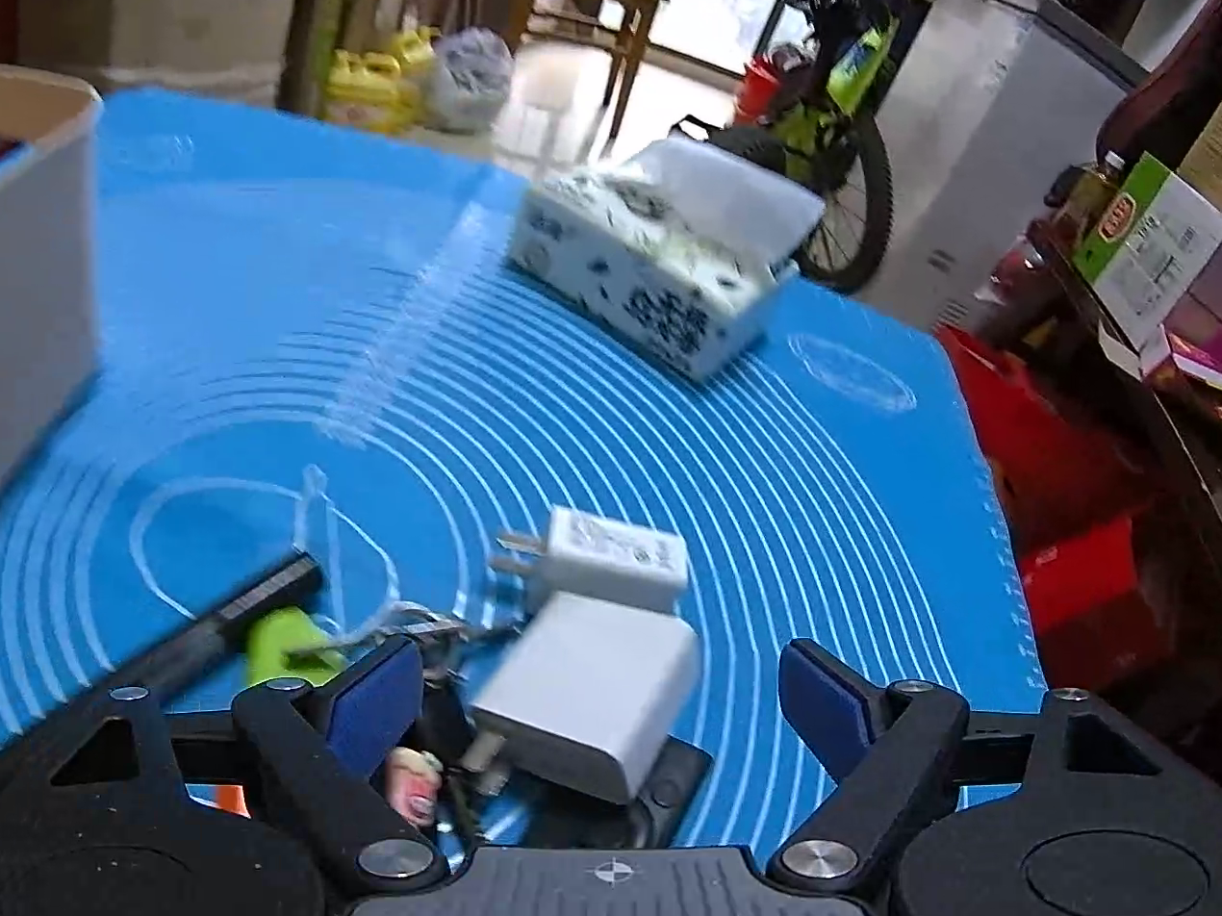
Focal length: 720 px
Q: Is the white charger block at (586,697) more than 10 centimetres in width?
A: No.
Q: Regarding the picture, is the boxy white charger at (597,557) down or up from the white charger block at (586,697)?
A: Up.
